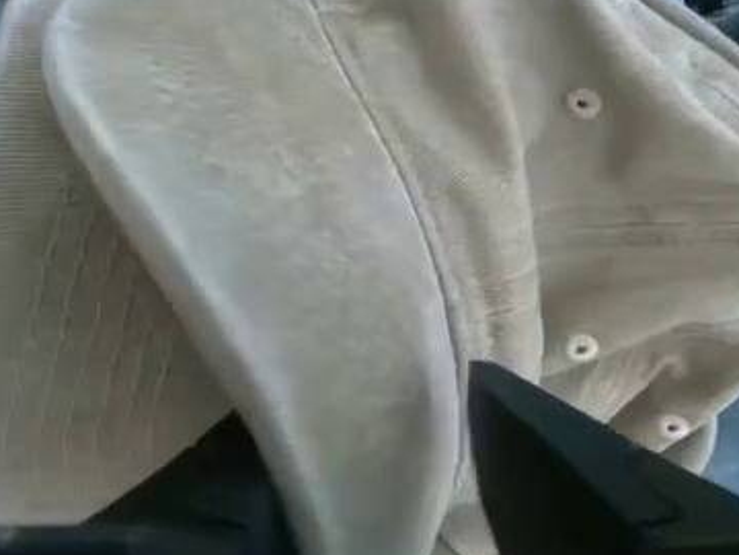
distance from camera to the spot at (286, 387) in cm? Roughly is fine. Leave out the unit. 9
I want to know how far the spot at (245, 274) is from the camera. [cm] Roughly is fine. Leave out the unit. 9
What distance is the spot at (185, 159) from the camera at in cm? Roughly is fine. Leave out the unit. 9
